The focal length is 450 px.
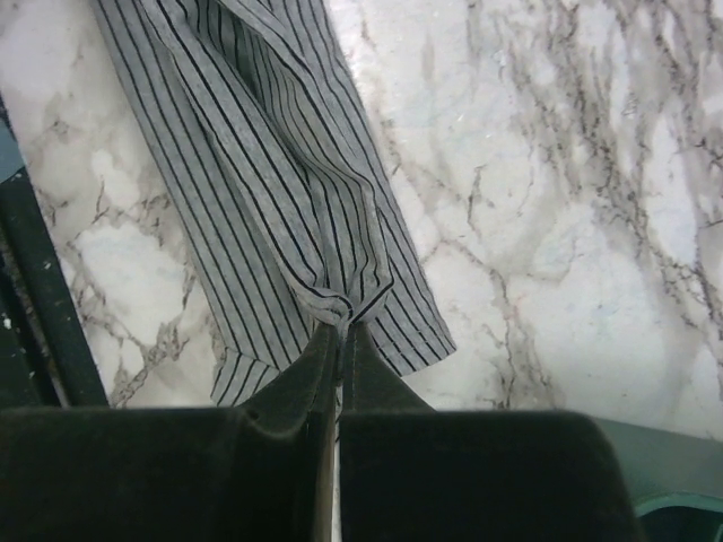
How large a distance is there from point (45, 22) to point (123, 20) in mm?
32

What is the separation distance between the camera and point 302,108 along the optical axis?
0.19 m

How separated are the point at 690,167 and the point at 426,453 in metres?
0.25

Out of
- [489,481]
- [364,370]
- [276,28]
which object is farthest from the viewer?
[276,28]

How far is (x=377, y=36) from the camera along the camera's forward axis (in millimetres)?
195

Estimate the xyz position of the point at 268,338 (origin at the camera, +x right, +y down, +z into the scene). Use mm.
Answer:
(-46, 31, 211)

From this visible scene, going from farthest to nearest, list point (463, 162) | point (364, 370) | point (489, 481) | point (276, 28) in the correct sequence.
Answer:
point (463, 162) > point (276, 28) > point (364, 370) > point (489, 481)

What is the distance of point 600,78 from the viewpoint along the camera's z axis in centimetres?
20.6

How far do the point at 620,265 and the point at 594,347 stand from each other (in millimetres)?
44

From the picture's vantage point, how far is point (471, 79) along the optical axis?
20.1cm

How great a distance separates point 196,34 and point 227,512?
0.655ft

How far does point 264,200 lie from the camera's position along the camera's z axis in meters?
0.19

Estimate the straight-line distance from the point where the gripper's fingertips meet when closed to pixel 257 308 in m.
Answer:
0.07

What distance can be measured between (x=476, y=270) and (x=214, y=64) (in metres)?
0.15

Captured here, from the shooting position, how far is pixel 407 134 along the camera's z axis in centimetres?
20.3

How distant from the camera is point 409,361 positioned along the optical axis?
0.22m

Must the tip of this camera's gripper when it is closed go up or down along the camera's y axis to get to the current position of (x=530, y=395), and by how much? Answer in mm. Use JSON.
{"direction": "down", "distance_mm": 44}

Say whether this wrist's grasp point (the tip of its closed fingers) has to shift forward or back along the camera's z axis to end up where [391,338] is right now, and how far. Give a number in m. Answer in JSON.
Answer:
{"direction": "forward", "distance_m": 0.062}

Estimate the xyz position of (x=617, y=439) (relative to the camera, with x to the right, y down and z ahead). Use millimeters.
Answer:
(123, 81, 213)

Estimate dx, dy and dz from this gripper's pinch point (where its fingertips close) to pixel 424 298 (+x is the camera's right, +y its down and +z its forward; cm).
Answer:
(3.5, -0.7, 6.4)

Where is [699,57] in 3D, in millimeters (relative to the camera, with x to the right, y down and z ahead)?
(159, -103, 209)

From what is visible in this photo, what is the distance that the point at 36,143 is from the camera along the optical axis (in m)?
0.19

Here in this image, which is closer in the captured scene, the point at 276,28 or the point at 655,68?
the point at 276,28

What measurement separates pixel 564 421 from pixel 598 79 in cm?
22.2

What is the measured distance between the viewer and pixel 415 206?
208mm

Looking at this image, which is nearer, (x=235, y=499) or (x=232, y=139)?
(x=235, y=499)

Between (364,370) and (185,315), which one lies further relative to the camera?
(185,315)
